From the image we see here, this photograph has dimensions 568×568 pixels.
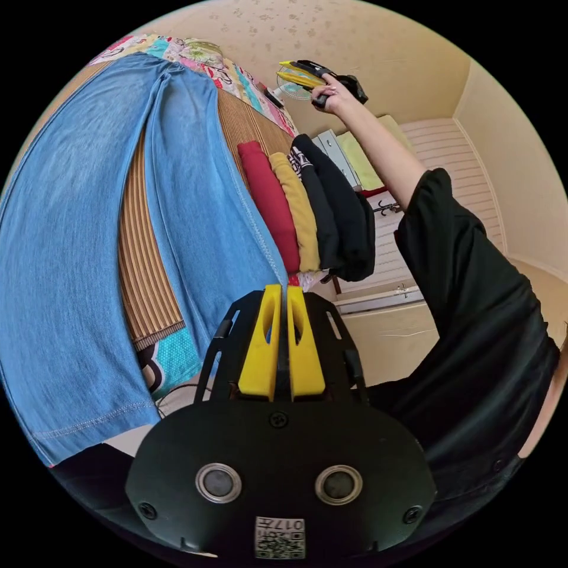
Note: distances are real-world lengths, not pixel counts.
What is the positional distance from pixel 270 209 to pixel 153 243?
0.296 metres

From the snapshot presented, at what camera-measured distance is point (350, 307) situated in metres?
2.166

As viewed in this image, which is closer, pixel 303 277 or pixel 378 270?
pixel 303 277

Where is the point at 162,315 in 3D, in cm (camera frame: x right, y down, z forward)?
(-17.4, 3.4, 19.4)

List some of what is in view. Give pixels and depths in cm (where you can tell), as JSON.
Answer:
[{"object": "striped mat", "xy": [144, 260], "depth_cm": 18.2}, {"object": "blue denim pants", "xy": [65, 248]}]

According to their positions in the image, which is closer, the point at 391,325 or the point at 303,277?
the point at 303,277

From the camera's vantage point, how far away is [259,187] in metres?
0.392

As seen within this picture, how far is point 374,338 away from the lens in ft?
4.693

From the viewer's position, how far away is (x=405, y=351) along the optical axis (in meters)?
1.047

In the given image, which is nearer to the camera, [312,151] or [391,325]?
[312,151]

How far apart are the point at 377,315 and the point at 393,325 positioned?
1.106ft

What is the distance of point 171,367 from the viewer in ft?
0.636

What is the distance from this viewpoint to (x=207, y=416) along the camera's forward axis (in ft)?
0.146

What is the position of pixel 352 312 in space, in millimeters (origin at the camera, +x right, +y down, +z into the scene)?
(879, 278, 2162)

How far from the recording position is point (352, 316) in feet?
6.739

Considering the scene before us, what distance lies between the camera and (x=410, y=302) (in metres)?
1.729

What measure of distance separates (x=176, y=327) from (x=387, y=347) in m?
1.486

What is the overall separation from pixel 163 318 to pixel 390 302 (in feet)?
7.221
